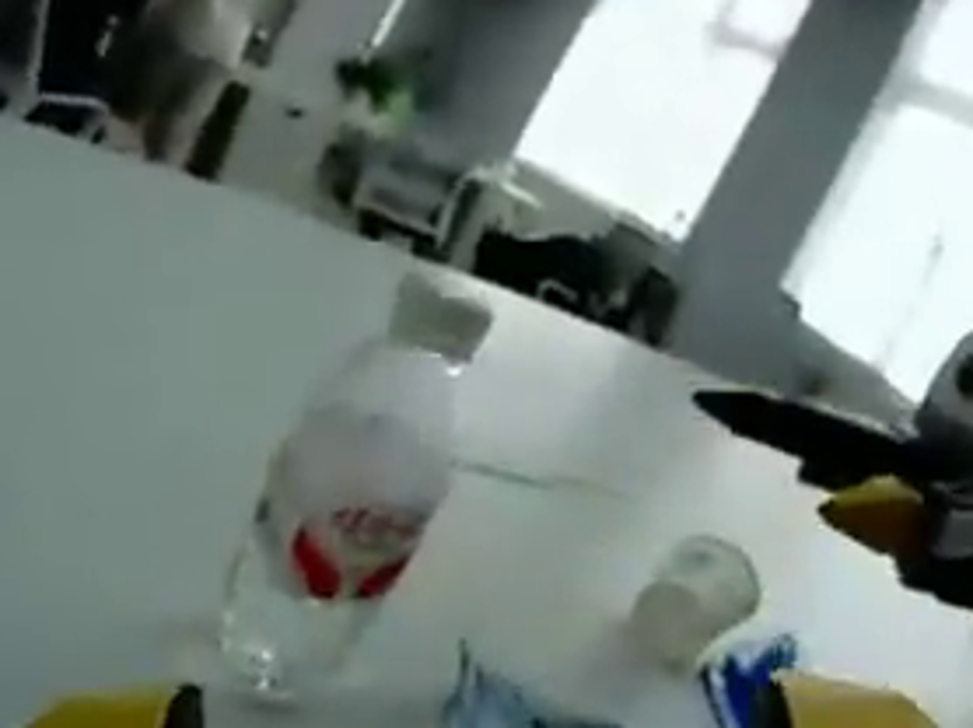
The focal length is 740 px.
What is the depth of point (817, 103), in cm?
290.5
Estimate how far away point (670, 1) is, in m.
3.820
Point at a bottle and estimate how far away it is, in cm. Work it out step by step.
Pixel: (365, 460)
Edges: (278, 449), (426, 528)
Apparent size = √((426 - 278)² + (528 - 449)²) = 168 px
Real size ≈ 5.7 cm
Distance from the camera = focal length · real size / apparent size = 740 · 5.7 / 168 = 25.1 cm
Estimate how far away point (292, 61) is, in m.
5.101
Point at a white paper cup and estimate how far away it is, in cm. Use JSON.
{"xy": [701, 589], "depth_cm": 42.4}
